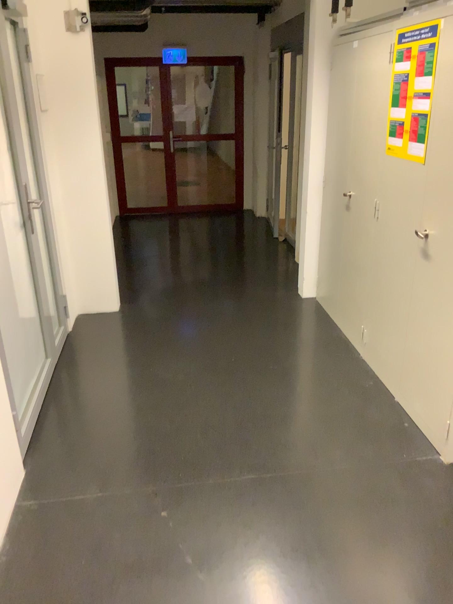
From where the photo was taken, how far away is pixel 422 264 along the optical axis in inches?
91.7

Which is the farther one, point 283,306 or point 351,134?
point 283,306

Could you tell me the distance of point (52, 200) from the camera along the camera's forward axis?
334 cm

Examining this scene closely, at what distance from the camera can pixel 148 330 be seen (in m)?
3.64

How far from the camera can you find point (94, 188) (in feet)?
12.0

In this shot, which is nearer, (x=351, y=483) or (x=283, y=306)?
(x=351, y=483)

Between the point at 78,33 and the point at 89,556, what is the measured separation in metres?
3.01

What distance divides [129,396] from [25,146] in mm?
1502

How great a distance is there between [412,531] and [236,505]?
0.70 metres

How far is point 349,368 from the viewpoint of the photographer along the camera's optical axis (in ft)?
10.1

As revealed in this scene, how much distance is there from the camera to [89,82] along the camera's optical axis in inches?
133

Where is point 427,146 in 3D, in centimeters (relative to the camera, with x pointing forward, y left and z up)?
(222, -89, 66)

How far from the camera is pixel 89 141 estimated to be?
11.5 ft

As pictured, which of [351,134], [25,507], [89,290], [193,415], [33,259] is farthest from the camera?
[89,290]

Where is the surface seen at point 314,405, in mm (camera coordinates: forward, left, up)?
(2727, -479, -599)

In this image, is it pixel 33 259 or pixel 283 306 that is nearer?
pixel 33 259

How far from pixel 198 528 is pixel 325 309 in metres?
2.22

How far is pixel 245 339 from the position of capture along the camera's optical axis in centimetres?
346

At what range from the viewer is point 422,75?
7.36ft

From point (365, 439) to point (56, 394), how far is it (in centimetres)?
170

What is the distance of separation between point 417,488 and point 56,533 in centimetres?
149

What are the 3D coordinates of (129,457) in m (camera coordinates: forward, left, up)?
(2.35, 0.45, -0.76)

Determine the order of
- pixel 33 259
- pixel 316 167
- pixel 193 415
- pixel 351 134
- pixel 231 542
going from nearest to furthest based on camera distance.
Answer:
pixel 231 542 < pixel 193 415 < pixel 33 259 < pixel 351 134 < pixel 316 167
